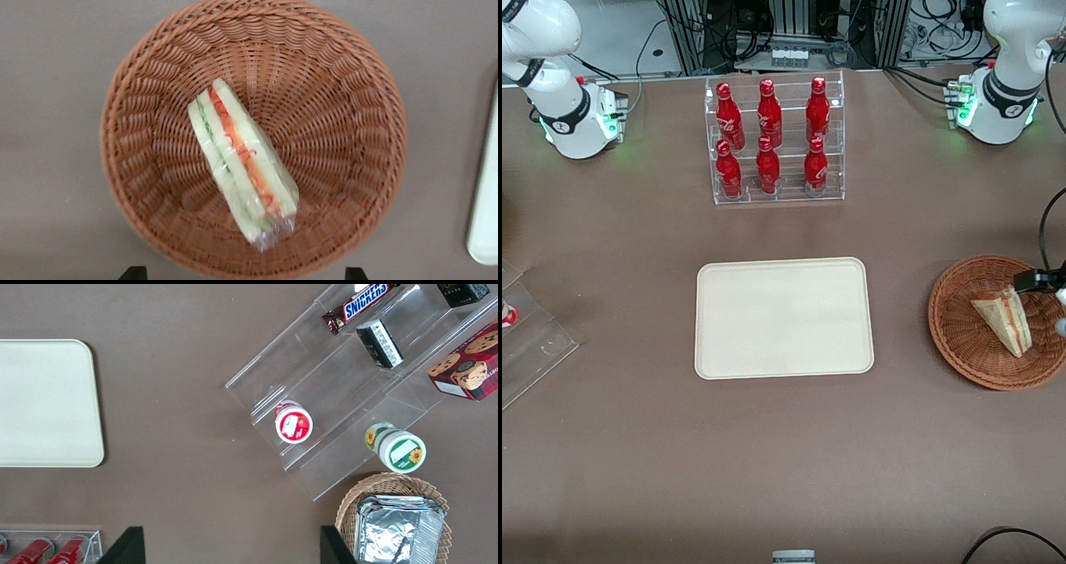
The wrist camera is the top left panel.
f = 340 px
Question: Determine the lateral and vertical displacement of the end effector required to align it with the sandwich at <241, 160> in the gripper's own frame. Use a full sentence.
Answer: Move the gripper 14 mm to the left and 35 mm up.

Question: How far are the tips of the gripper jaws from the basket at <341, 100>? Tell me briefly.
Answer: Approximately 235 mm.

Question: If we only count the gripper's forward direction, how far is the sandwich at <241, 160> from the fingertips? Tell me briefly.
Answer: 127 mm from the fingertips.

